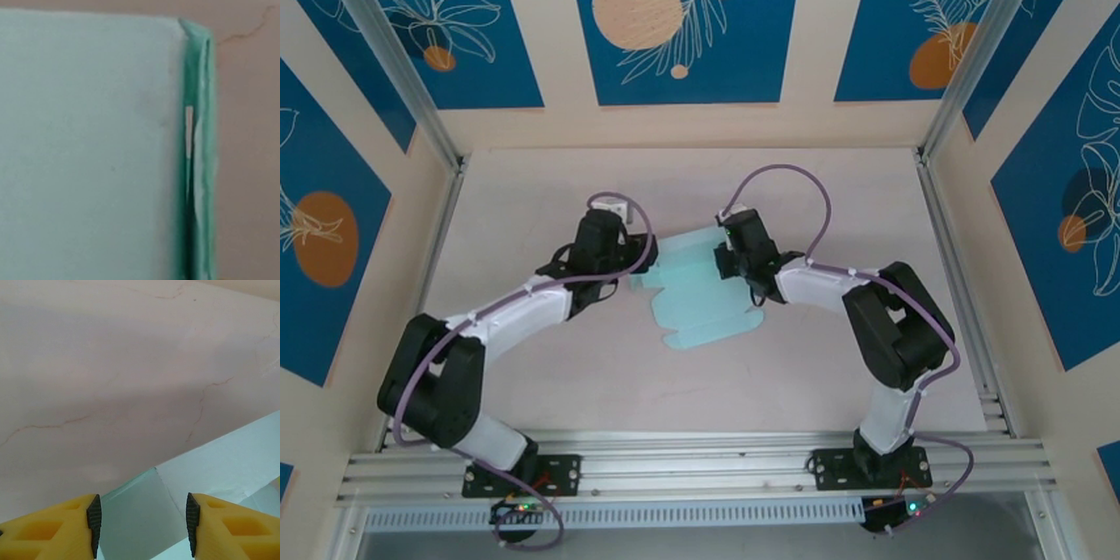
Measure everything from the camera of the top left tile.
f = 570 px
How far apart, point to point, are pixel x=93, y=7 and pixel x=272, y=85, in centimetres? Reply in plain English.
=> Pixel x=93, y=7 and pixel x=272, y=85 are 6.5cm apart.
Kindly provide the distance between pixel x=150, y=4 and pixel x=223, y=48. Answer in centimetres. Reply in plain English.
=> Between pixel x=150, y=4 and pixel x=223, y=48, the distance is 2.9cm.
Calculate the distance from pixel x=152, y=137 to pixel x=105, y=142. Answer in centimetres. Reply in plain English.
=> The vector from pixel x=152, y=137 to pixel x=105, y=142 has a length of 0.5cm.
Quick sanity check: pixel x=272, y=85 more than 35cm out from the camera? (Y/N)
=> N
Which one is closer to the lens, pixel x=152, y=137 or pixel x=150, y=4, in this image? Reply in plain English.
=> Between pixel x=152, y=137 and pixel x=150, y=4, the one closer to the camera is pixel x=152, y=137.
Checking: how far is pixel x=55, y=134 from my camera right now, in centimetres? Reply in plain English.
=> Along the camera's viewing axis, pixel x=55, y=134 is 6.1cm out.
